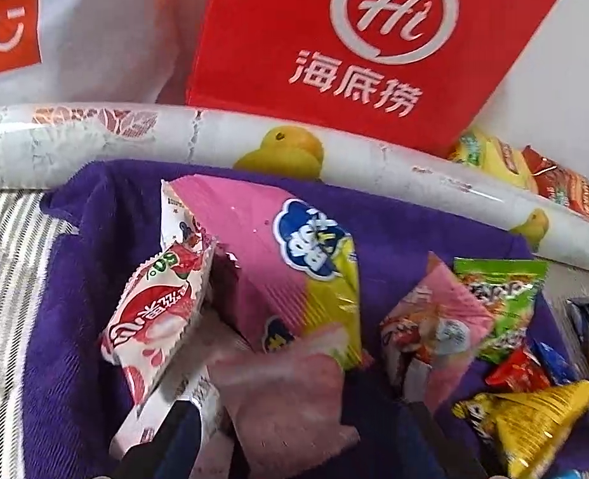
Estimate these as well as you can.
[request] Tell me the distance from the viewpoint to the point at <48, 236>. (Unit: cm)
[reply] 20.7cm
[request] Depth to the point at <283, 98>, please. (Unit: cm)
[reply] 26.8cm
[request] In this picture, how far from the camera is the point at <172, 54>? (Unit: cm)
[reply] 25.7cm
